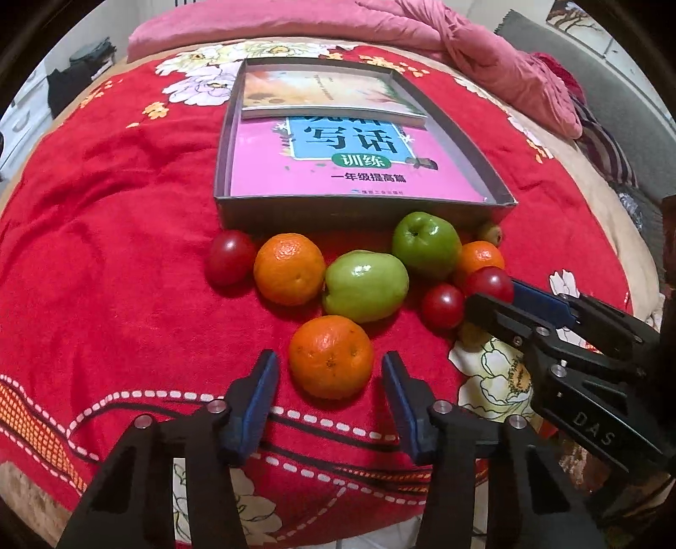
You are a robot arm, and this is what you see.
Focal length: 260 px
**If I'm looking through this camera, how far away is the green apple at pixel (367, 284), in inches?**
Roughly 5.0 inches from the viewpoint.

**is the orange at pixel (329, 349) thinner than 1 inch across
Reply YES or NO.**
NO

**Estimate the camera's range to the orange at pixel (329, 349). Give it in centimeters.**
Depth: 11.0 centimeters.

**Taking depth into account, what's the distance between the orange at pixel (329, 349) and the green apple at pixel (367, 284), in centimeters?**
The distance is about 3.8 centimeters.

